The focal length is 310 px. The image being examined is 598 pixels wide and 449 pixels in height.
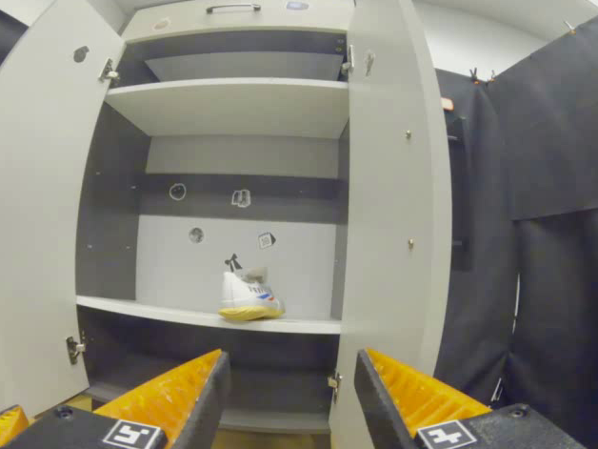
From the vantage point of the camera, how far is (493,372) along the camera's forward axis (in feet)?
2.982

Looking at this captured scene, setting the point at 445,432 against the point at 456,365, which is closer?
the point at 445,432

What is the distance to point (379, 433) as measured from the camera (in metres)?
0.090

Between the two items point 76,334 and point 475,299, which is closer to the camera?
point 76,334

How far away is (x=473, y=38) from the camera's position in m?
1.123

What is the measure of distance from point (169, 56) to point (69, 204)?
44.8 centimetres

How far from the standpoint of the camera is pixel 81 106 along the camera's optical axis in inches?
15.63

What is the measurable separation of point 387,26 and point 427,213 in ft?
0.846

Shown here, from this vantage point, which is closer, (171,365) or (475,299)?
(171,365)

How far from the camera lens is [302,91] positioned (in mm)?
524

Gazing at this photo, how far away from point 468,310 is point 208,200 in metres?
0.961

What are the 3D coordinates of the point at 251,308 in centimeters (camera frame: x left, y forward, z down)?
(6.6, 40.8, 13.3)

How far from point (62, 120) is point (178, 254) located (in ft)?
1.479

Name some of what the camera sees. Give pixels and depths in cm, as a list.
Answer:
- cabinet [239, 110]: 60.3 cm

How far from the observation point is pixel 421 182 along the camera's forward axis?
8.35 inches

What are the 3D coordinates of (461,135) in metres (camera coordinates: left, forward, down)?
(-0.638, 1.032, -0.399)

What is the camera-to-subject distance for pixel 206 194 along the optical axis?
71.9cm

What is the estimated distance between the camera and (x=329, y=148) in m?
0.740
